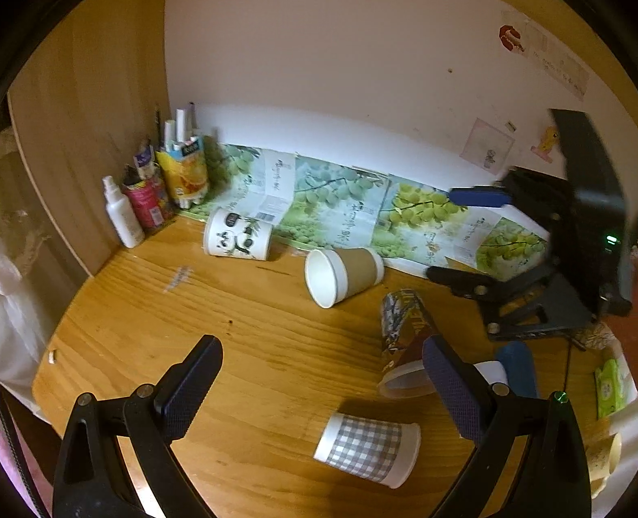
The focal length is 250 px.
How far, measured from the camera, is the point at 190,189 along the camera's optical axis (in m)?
0.383

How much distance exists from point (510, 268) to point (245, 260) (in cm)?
50.3

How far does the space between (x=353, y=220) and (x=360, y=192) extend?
0.053 m

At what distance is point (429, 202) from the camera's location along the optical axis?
1.236 ft

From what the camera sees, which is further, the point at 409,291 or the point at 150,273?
the point at 150,273

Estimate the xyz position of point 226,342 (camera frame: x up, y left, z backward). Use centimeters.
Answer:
(-9.9, 11.0, -27.0)

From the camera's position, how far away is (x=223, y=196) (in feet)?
1.458

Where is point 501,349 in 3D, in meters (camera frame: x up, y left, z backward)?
(-0.118, -0.242, -0.248)

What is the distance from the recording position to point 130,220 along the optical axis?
1.039ft

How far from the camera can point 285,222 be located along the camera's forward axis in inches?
16.24

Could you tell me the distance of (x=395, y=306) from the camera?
26.7 cm

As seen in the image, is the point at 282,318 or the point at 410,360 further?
the point at 282,318

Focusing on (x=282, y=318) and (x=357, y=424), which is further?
(x=282, y=318)

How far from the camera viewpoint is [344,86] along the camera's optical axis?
282 mm

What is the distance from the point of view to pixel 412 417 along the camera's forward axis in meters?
0.229

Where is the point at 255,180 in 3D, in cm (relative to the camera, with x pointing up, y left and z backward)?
(14.9, 11.9, -44.2)

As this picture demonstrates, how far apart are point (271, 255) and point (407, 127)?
27.2 cm

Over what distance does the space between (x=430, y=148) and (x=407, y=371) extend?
0.297 metres

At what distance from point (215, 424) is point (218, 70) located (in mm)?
488

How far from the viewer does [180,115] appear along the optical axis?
0.296 metres

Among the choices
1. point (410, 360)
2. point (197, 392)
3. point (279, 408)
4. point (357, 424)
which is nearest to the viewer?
point (197, 392)

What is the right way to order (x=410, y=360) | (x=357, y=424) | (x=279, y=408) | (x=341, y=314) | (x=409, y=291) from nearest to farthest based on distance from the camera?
(x=357, y=424), (x=410, y=360), (x=279, y=408), (x=409, y=291), (x=341, y=314)

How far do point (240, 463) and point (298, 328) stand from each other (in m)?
0.177
